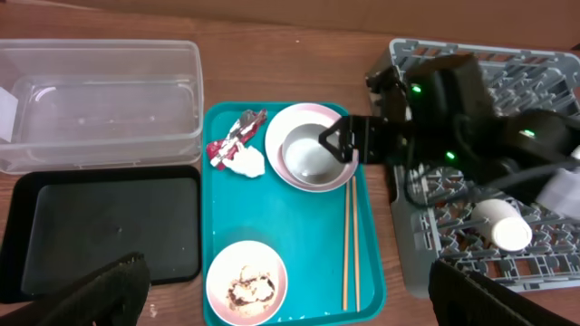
For the fingers to line up with the bowl near (245, 254), the hand should shift 7 cm left.
The lateral shift required before the jaws line up with the teal plastic tray near (256, 209) is 6 cm left.
The forward offset of the teal plastic tray near (256, 209) from the gripper's fingertips along the approach axis is 37 cm.
Seen from the camera, the bowl near (245, 254) lies at a depth of 47 cm.
